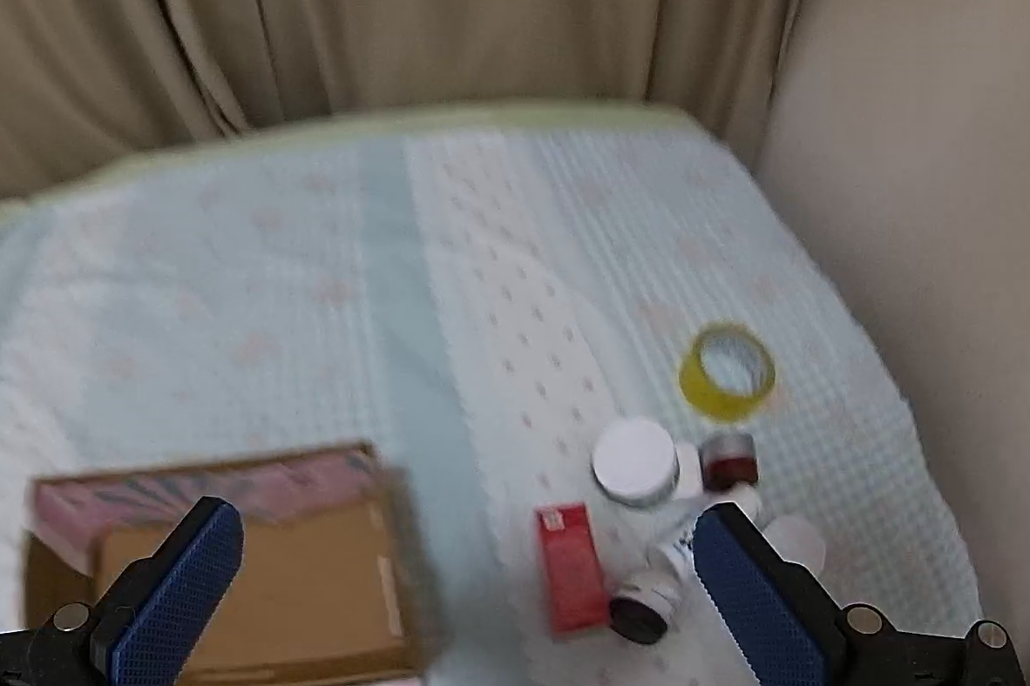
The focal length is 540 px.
depth to the cardboard box @ x=312, y=611: 37.0 cm
depth to the red carton: 35.4 cm
object width the red carton: 4.1 cm
est. distance the cardboard box @ x=312, y=611 to the red carton @ x=579, y=603: 20.0 cm
